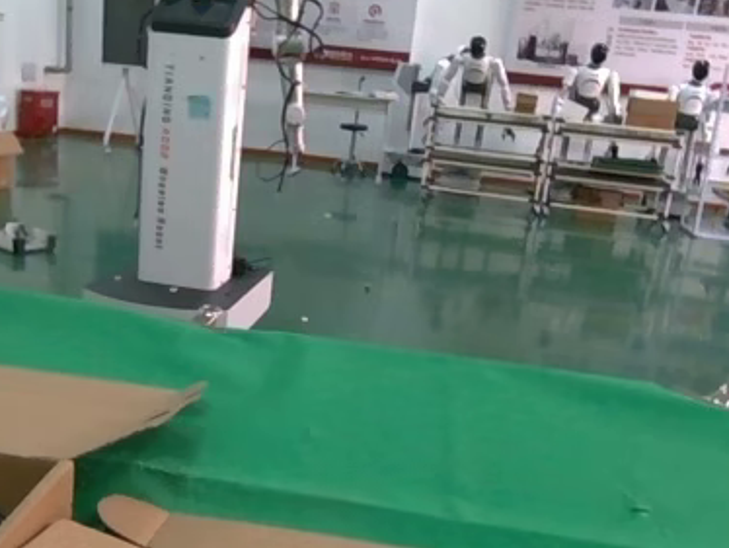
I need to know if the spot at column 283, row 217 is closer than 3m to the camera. No
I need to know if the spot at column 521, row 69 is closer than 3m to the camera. No
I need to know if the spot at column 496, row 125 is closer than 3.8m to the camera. No
